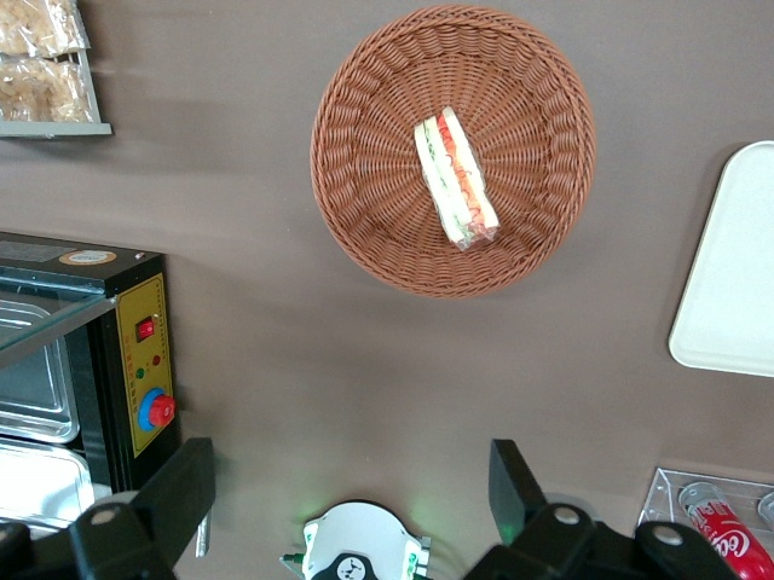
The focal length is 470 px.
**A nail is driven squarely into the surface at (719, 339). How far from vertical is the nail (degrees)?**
about 2 degrees

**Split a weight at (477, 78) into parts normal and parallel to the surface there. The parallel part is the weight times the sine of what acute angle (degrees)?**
about 4 degrees

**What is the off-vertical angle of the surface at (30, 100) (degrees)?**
about 66 degrees

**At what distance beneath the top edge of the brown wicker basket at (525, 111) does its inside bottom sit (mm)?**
about 45 millimeters

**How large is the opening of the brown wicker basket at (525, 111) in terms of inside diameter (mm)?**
about 276 millimeters

